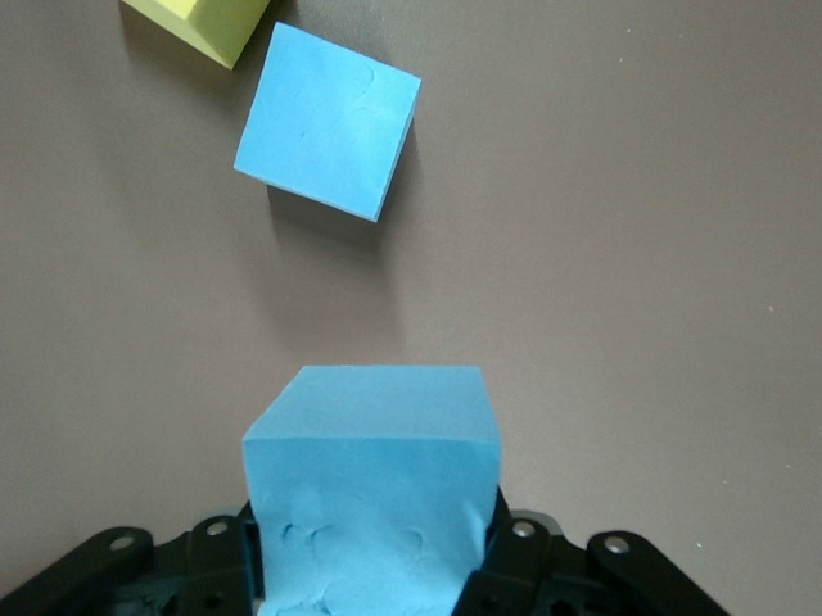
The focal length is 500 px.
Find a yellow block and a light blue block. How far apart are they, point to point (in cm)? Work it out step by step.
Yellow block: at (218, 26), depth ≈ 21.3 cm
Light blue block: at (373, 461), depth ≈ 11.4 cm
Gap in the image plane ≈ 17.5 cm
Depth gap = 21.3 − 11.4 = 9.9 cm
Total distance = √(gap in the image plane² + depth gap²) = √(17.5² + 9.9²) = 20.1 cm
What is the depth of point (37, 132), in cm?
24.7
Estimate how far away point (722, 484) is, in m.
0.301
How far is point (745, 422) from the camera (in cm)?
29.6
